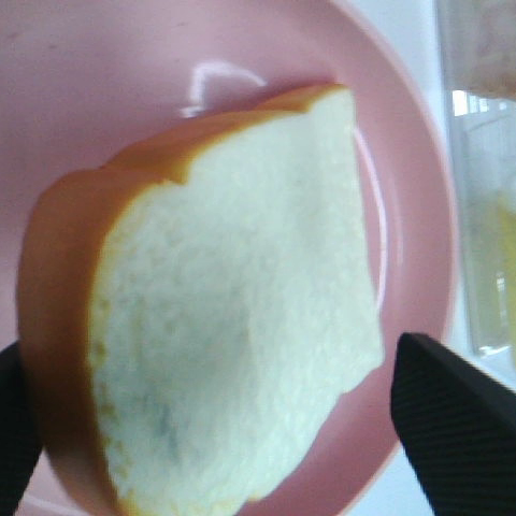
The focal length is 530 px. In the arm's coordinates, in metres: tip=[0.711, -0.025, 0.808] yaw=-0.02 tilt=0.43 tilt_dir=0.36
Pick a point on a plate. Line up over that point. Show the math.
Plate: at (5, 96)
Where the gripper would land: (142, 291)
Gap right in the image ≈ -0.038 m
Gap up in the image ≈ 0.062 m
Image right, in the arm's axes = (cos(yaw), sin(yaw)) = (cos(-0.02), sin(-0.02)) = (1.000, -0.020)
Image up, in the arm's axes = (-sin(yaw), cos(yaw)) = (0.020, 1.000)
Move = gap right · image right + gap up · image up = -0.038 · (1.000, -0.020) + 0.062 · (0.020, 1.000) = (-0.037, 0.063) m
Goal = tip + move = (0.711, -0.025) + (-0.037, 0.063) = (0.674, 0.038) m
Length of the move = √((-0.037)² + 0.063²) = 0.073 m
Lined up to begin with (within 0.02 m)? 0.073 ≥ 0.02, so no
